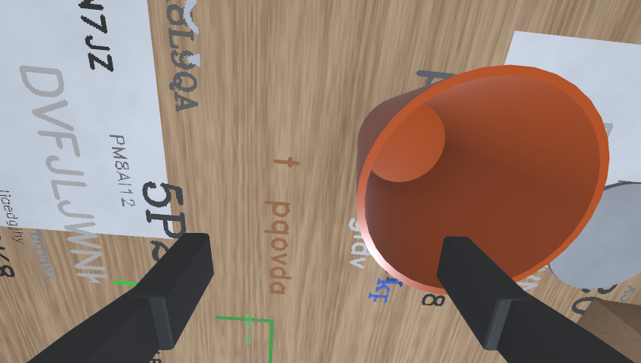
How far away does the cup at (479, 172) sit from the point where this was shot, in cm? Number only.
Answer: 14.8
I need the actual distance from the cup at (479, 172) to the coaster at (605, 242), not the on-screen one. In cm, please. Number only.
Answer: 15.7
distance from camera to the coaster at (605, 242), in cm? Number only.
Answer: 20.9
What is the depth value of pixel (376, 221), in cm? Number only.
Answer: 12.5
